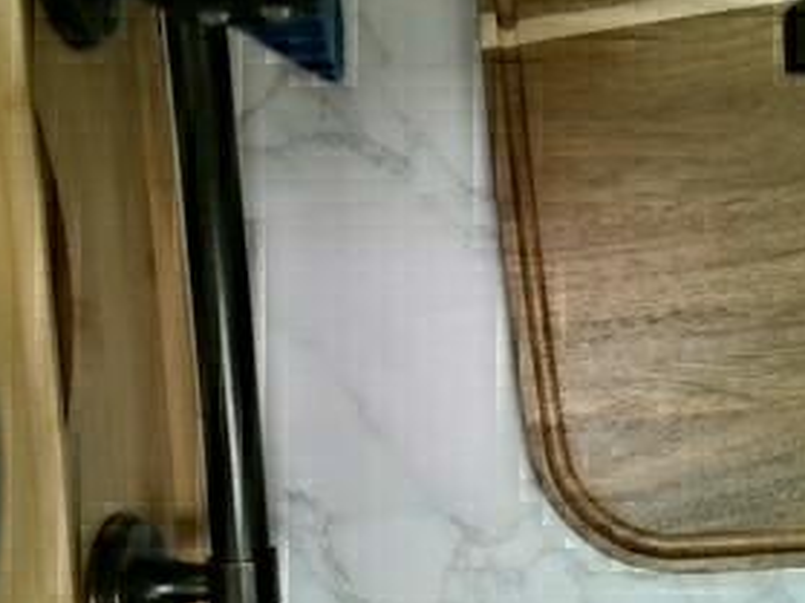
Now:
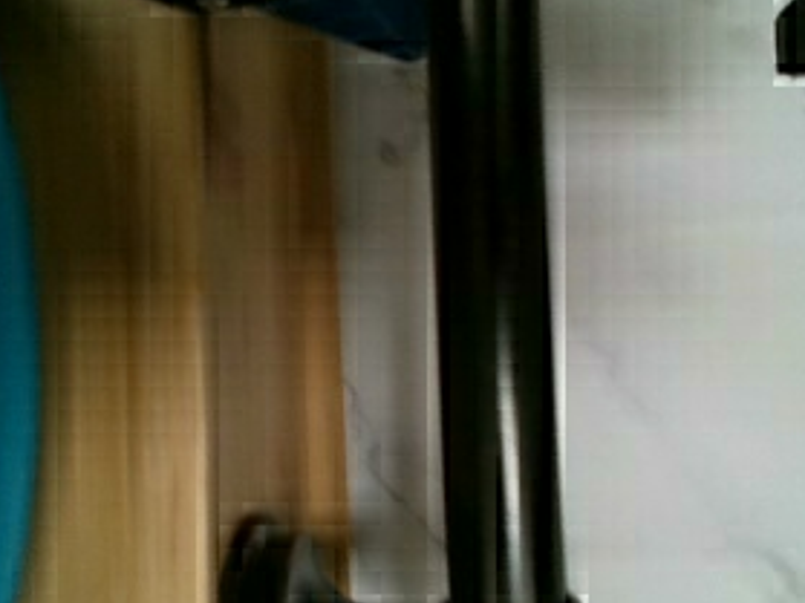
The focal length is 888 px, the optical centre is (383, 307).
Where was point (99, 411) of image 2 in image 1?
[15, 480]
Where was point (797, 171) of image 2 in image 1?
[462, 285]
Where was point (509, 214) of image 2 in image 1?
[228, 360]
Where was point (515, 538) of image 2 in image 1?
[237, 522]
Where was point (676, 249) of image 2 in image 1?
[393, 335]
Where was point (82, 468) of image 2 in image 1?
[9, 505]
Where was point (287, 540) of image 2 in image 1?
[126, 528]
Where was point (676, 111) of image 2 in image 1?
[391, 249]
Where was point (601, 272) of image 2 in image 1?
[349, 350]
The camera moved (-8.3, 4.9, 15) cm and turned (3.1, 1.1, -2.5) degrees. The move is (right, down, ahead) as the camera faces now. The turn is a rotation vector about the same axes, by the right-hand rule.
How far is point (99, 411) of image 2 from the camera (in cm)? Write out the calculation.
In image 1: (15, 480)
Lens distortion: small
Corrected for the turn = (15, 480) rotated by (-3.1, -1.1, 2.5) degrees = (-18, 515)
Disparity in x = -18 − 99 = -117 px
Pixels from centre = -18 − 383 = -401 px
Depth = (focal length × move right − pixels from centre × move ahead) / disparity = (888 × (-8.3) − (-401) × 15) / (-117) = (-7370.4 − (-6015)) / (-117) = -1355.4 / (-117) = 11.6 cm
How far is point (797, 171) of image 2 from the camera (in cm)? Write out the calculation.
In image 1: (462, 285)
Lens distortion: small
Corrected for the turn = (462, 285) rotated by (-3.1, -1.1, 2.5) degrees = (445, 336)
Disparity in x = 445 − 797 = -352 px
Pixels from centre = 445 − 383 = 62 px
Depth = (focal length × move right − pixels from centre × move ahead) / disparity = (888 × (-8.3) − 62 × 15) / (-352) = (-7370.4 − 930) / (-352) = -8300.4 / (-352) = 23.6 cm
